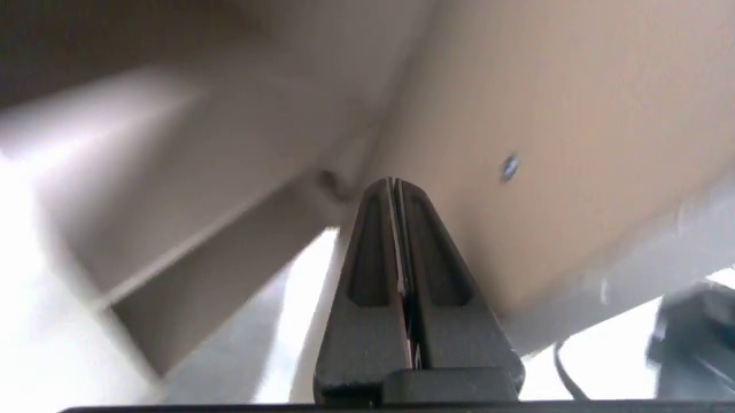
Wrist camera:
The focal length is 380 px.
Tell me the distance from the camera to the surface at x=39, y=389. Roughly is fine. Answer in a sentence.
The estimated depth of the surface at x=39, y=389 from the camera is 12 inches.

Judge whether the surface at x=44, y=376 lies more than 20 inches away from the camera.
no

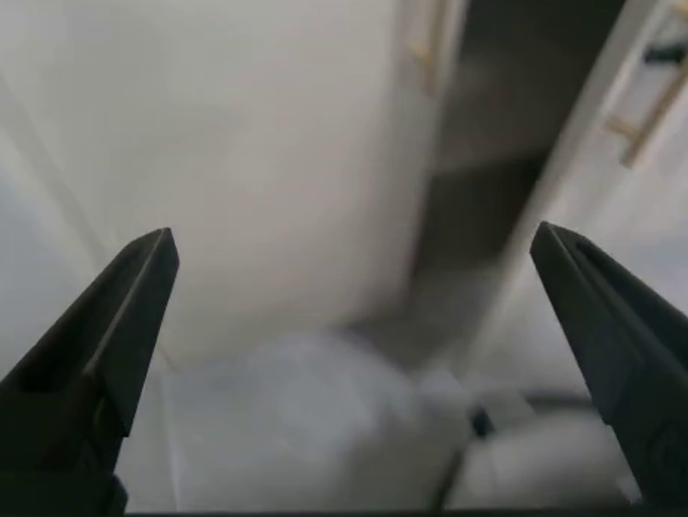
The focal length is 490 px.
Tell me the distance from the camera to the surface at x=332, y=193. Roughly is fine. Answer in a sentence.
The estimated depth of the surface at x=332, y=193 from the camera is 23 inches.

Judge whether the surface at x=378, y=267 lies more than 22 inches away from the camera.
yes

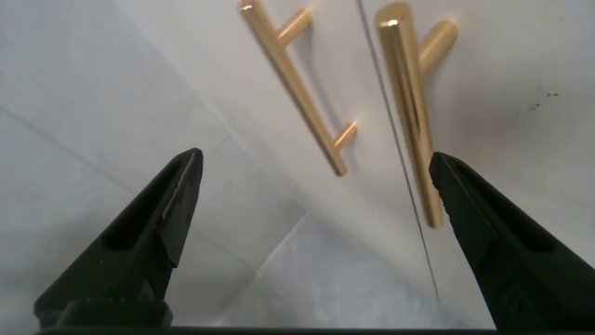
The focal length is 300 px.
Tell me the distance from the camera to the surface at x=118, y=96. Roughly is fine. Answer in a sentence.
The estimated depth of the surface at x=118, y=96 from the camera is 20 inches.

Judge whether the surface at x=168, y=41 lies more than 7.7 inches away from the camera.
yes

